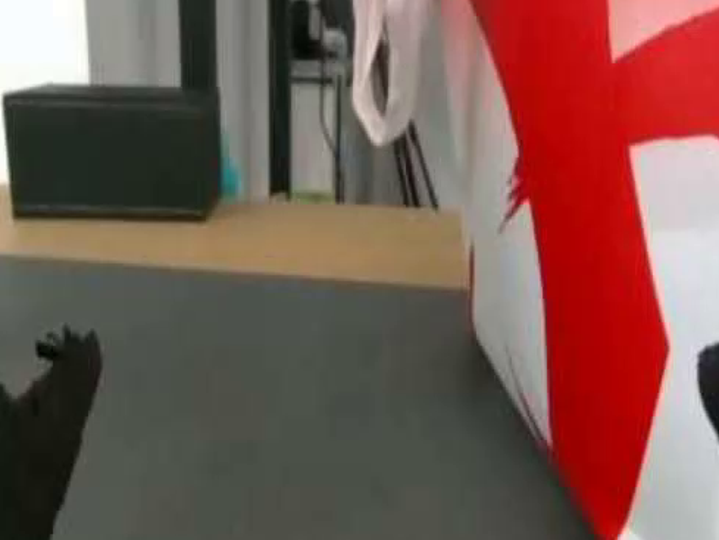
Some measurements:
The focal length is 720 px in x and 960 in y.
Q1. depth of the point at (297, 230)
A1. 724 millimetres

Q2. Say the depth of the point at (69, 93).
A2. 727 millimetres

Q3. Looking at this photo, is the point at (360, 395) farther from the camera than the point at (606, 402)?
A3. yes

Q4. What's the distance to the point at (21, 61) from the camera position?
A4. 871 millimetres

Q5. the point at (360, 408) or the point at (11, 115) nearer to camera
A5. the point at (360, 408)

